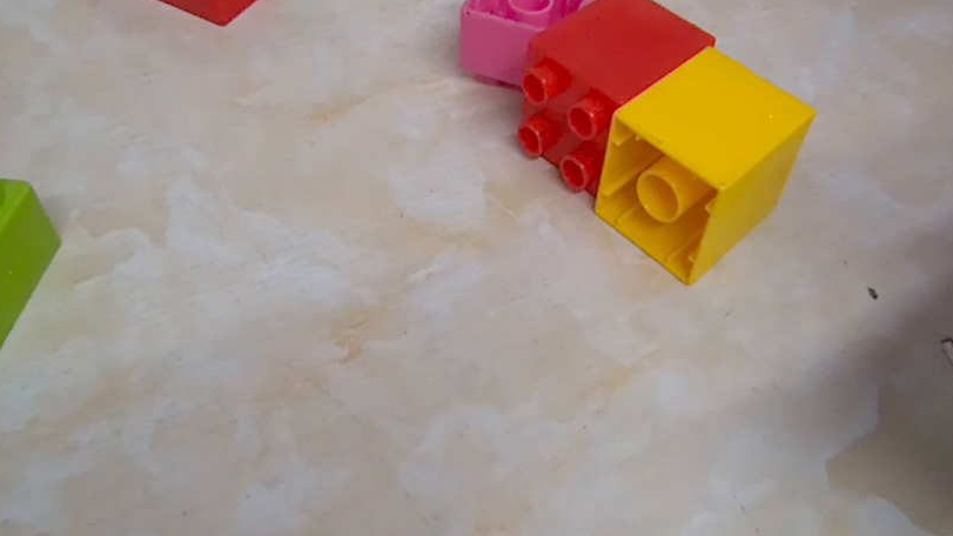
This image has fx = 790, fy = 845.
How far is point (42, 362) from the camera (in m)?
0.169
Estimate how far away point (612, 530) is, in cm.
15.4
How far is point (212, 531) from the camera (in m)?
0.150
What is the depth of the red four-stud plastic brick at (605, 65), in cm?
19.8
